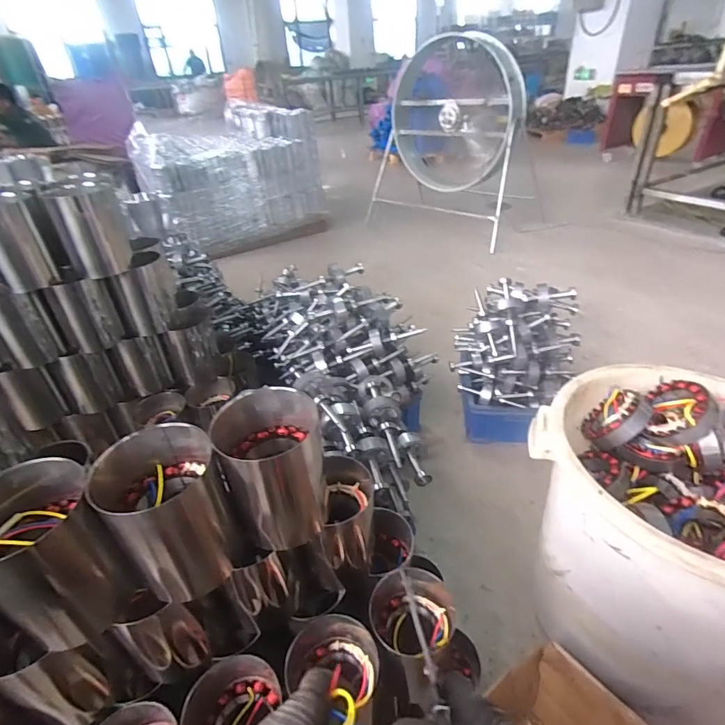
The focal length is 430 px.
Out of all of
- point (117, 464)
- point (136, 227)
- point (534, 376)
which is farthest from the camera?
point (136, 227)

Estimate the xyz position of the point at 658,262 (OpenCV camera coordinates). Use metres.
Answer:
(1.541, -0.520, 2.258)

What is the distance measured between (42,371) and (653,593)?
1.19 m

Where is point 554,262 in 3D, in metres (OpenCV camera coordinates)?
(1.032, -0.538, 2.336)

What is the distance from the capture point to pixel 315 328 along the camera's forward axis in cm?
116.8

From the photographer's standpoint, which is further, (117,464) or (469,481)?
(469,481)

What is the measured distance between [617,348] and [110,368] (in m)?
1.74

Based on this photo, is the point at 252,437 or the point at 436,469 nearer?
the point at 252,437

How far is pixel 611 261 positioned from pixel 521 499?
1760 millimetres

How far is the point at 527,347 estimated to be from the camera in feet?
3.80

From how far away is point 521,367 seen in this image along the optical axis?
1.15m

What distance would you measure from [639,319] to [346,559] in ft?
5.80

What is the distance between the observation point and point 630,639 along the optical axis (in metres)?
0.65

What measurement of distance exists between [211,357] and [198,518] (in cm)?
67.1

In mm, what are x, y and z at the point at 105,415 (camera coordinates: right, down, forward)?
(-635, 131, 1072)

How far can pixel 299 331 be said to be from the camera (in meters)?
1.24

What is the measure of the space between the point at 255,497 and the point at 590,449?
60.0 cm

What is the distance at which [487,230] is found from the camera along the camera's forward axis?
2.74 m

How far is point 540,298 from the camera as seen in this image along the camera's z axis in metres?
1.18

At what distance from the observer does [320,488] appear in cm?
55.0

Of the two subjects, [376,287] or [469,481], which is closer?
[469,481]

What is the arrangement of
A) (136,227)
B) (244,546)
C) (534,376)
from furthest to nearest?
(136,227), (534,376), (244,546)

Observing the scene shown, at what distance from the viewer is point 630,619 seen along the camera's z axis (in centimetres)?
63.5
